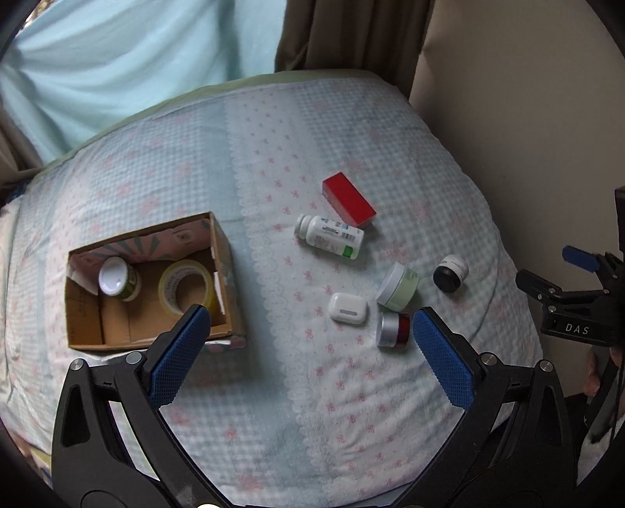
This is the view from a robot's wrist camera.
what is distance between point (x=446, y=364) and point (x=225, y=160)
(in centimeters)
About 49.3 cm

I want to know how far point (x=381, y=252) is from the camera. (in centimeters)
About 39.3 cm

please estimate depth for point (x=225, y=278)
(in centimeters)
About 28.0 cm

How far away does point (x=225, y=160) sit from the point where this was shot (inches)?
About 17.9 in

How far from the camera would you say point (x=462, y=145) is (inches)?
About 23.8 in

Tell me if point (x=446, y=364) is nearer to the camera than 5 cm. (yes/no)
No

